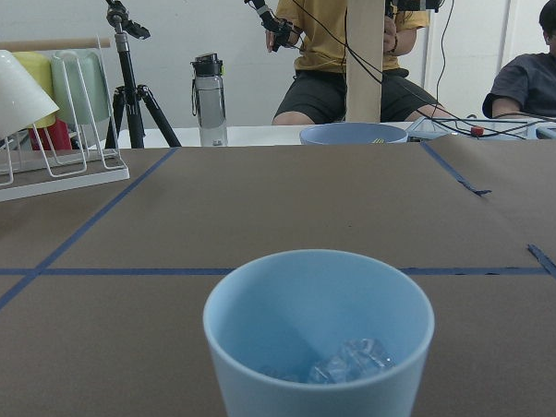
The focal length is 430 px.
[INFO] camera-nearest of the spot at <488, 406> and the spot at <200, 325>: The spot at <488, 406>
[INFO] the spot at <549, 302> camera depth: 28 centimeters
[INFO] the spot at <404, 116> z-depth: 144 centimeters
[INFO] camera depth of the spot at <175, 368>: 24 centimeters
